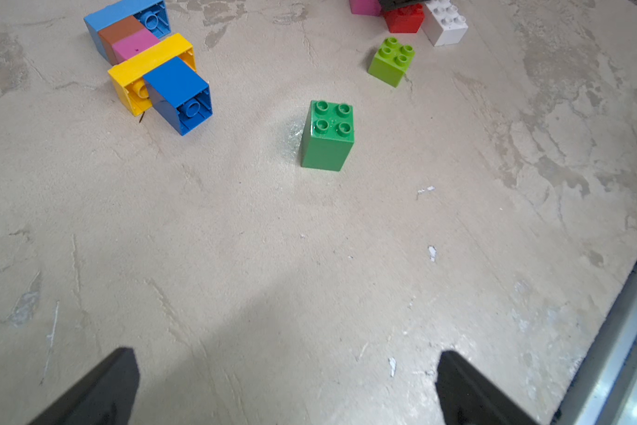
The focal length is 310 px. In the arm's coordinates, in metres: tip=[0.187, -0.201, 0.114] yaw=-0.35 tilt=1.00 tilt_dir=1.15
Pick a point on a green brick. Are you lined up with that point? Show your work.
Green brick: at (327, 133)
Going straight down, the gripper lands at: (272, 372)
Gap right in the picture ≈ 0.032 m
Gap up in the picture ≈ 0.134 m
Picture right, in the arm's axes = (cos(yaw), sin(yaw)) = (cos(-0.35), sin(-0.35)) = (0.939, -0.343)
Picture up, in the arm's axes = (-sin(yaw), cos(yaw)) = (0.343, 0.939)
Move = gap right · picture right + gap up · picture up = 0.032 · (0.939, -0.343) + 0.134 · (0.343, 0.939) = (0.076, 0.115) m
New position = tip + move = (0.187, -0.201) + (0.076, 0.115) = (0.263, -0.086) m
Length of the move = √(0.076² + 0.115²) = 0.138 m
Lined up (within 0.02 m)? 0.138 ≥ 0.02, so no
